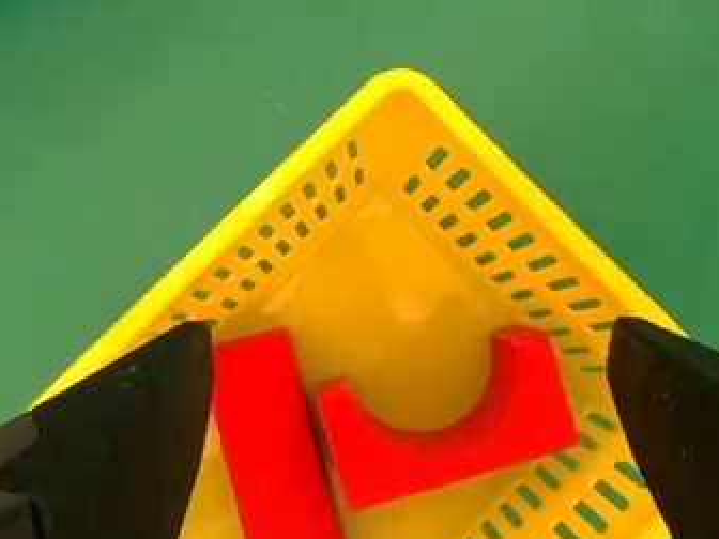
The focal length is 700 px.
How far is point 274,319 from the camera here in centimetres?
20.0

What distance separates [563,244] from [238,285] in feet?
0.26

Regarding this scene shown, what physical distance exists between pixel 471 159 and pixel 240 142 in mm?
80

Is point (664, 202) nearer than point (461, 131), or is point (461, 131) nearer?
point (461, 131)

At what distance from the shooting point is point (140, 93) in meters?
0.20

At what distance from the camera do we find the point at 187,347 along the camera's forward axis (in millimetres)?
94

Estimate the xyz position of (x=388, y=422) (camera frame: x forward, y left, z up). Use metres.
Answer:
(0.200, -0.008, -0.043)

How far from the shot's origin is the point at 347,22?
205 mm

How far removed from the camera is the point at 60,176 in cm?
19.9

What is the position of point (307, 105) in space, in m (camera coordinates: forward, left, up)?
(0.203, 0.016, 0.048)

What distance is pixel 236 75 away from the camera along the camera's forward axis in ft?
0.66

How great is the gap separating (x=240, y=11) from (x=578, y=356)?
0.14 m

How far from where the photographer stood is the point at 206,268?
14.4 cm

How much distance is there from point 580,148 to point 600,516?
0.10 m

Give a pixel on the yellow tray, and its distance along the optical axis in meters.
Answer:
(407, 125), 0.159 meters

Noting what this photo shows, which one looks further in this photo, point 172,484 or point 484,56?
point 484,56

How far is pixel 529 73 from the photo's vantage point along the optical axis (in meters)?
0.21

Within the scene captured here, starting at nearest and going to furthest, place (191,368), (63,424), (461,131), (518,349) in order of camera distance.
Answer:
1. (63,424)
2. (191,368)
3. (461,131)
4. (518,349)

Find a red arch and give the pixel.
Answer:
[446,435]

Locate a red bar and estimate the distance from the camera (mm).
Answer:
(283, 486), 186 mm
